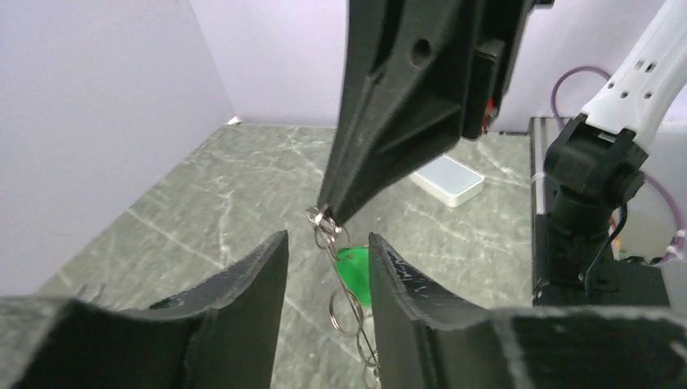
Please tell me the depth of the spot at <522, 211> as seen from the camera. Report lengths in cm.
Answer:
49.9 cm
Figure out whether the spot at <318, 261> or the spot at <361, 70> is nearer the camera.
Answer:
the spot at <361, 70>
At what distance from the camera does the spot at <566, 244> appear in cm?
Answer:
43.0 cm
What's the straight distance from the spot at <578, 257> over to the spot at <469, 232> in cm?
Answer:
13.1 cm
Is the spot at <578, 257> nearer the camera than the spot at <537, 53> is?
Answer:
yes
i need the depth for the spot at <469, 232>
Report lengths in cm.
Answer:
48.8 cm
